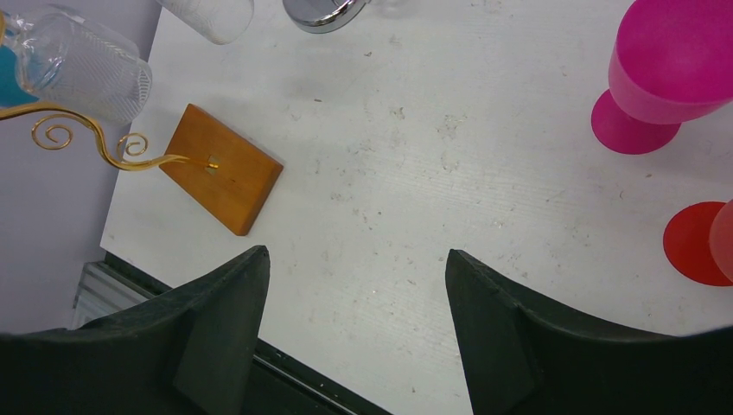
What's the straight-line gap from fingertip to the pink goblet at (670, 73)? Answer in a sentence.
The pink goblet at (670, 73) lies roughly 22.8 centimeters from the fingertips.
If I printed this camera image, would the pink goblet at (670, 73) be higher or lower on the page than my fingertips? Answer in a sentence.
In the camera image, the pink goblet at (670, 73) appears higher than the fingertips.
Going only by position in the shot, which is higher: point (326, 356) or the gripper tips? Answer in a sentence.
The gripper tips are higher in the shot.
